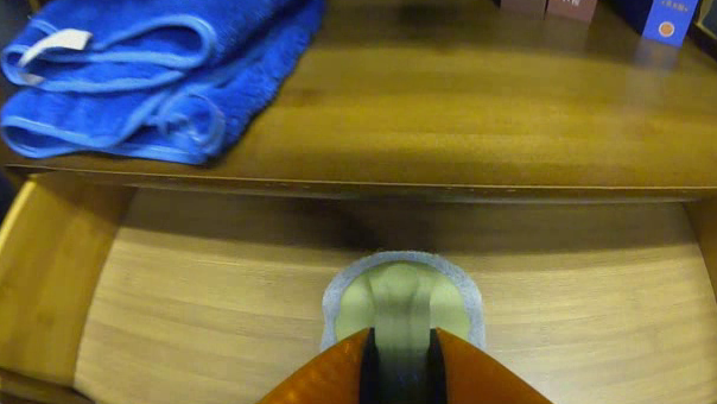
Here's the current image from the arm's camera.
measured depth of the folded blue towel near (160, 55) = 15.3 centimetres
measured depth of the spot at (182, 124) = 15.4 centimetres
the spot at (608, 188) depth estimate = 13.6 centimetres
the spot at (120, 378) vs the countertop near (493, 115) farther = the spot at (120, 378)
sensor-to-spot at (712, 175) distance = 12.9 centimetres
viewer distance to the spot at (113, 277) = 26.7 centimetres
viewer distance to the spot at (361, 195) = 15.7 centimetres
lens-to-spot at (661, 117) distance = 15.9 centimetres
